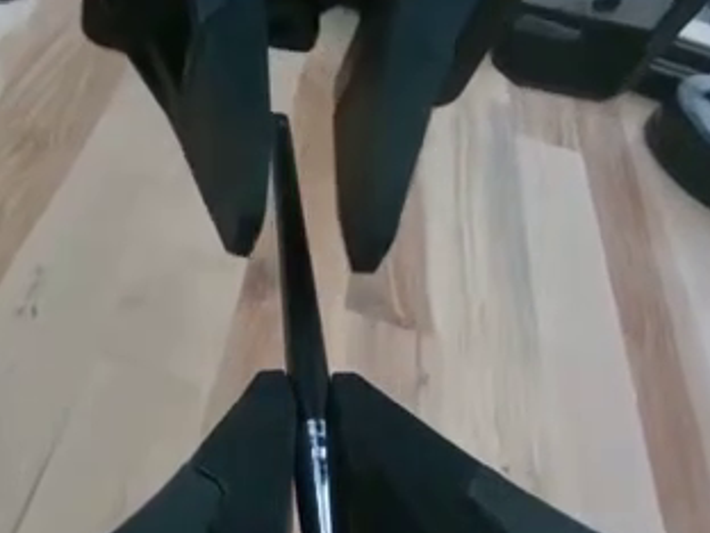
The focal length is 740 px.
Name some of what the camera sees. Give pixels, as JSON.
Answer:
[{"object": "shaft", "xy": [310, 454]}]

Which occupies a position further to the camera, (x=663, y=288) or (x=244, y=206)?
(x=663, y=288)

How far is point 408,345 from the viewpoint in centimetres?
30.7

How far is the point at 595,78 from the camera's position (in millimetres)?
196

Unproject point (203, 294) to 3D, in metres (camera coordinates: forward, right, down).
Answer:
(0.286, -0.060, 0.011)

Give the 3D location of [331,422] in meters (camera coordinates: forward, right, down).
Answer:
(0.094, -0.003, 0.020)

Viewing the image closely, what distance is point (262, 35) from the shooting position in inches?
4.70

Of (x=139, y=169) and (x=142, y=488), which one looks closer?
(x=142, y=488)

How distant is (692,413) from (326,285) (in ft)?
0.55

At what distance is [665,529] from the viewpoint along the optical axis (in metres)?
0.29

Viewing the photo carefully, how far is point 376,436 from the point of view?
0.08m

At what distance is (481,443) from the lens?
0.938 ft

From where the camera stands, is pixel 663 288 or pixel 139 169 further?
pixel 663 288

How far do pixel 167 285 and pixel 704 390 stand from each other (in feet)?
0.79

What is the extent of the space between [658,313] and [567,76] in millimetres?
218

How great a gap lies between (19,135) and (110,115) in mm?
47

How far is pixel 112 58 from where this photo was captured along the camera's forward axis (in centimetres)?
37.2

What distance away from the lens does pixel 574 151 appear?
0.46m
